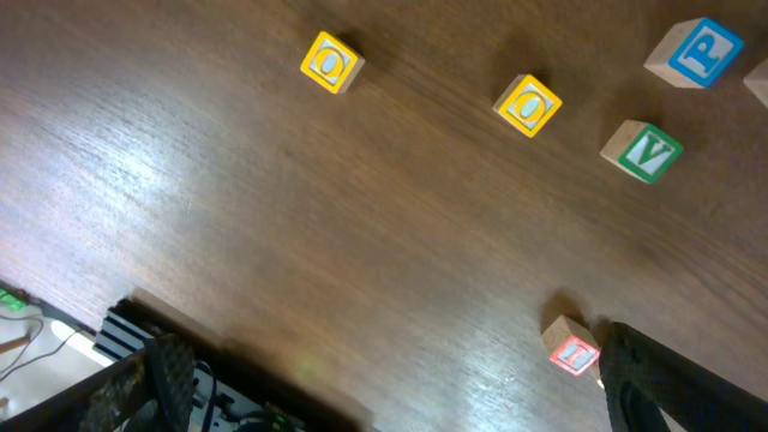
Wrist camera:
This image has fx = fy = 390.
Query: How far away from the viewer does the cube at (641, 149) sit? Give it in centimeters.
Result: 25.5 cm
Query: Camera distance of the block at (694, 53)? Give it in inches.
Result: 9.2 in
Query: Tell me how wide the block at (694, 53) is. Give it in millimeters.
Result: 41 mm
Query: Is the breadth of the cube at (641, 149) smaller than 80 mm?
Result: Yes
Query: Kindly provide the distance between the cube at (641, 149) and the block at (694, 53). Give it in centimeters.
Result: 6.1 cm
